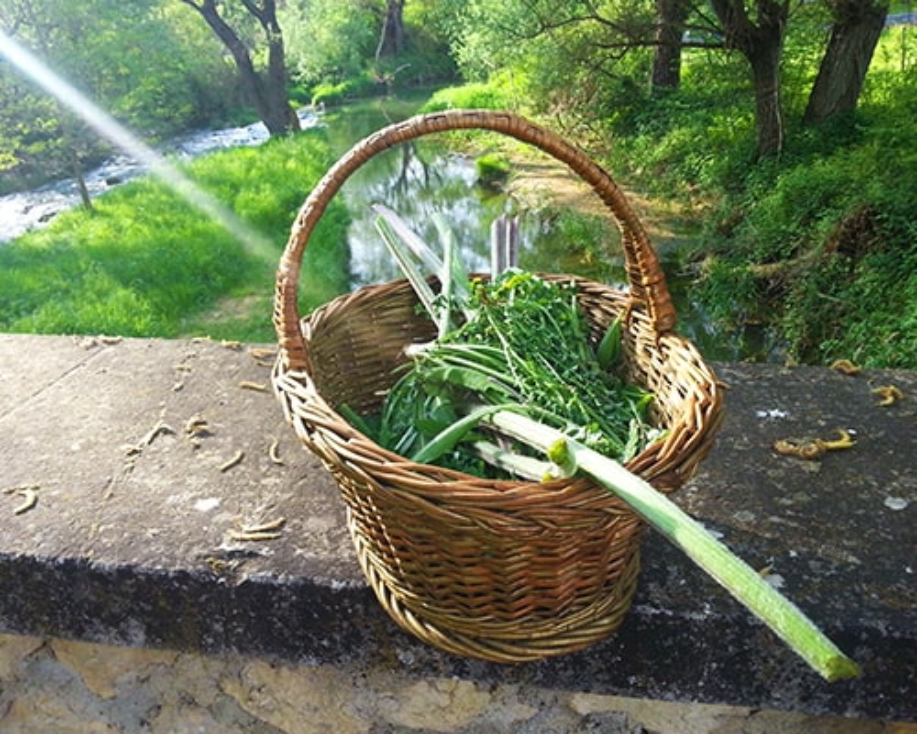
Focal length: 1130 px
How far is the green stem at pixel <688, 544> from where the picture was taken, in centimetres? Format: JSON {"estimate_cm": 74.4}
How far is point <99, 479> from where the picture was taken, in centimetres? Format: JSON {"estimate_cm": 115.5}
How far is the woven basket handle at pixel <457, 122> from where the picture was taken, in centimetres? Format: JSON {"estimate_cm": 97.4}
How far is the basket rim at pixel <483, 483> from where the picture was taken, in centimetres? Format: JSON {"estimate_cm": 79.9}
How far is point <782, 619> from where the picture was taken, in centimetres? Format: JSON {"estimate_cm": 70.8}
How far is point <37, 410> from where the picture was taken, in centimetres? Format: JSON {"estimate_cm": 130.2}
